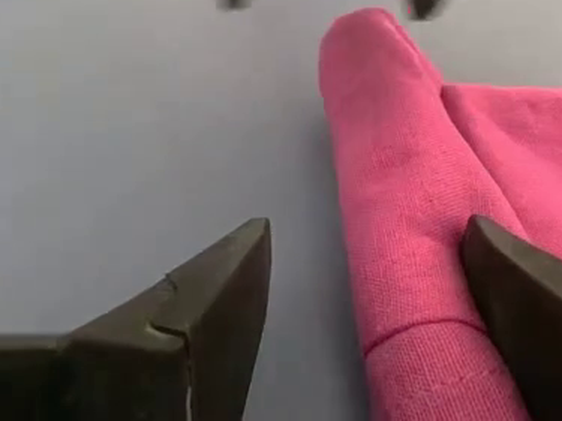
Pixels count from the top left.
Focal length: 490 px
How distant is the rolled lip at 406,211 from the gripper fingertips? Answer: Around 0.9 cm, I'd say.
